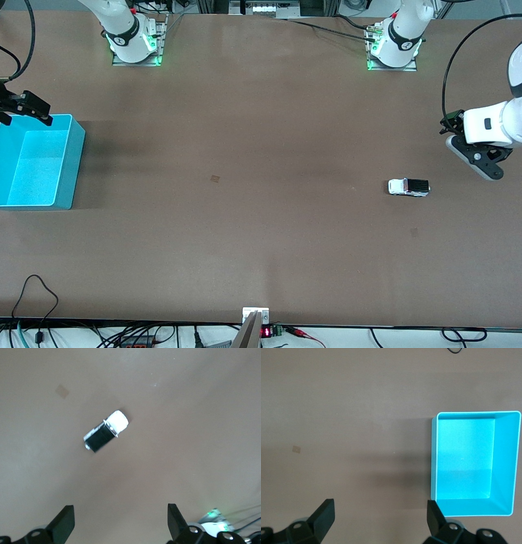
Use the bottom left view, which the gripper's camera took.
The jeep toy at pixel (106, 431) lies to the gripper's left.
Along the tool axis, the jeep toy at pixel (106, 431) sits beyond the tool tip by 10.2 in.
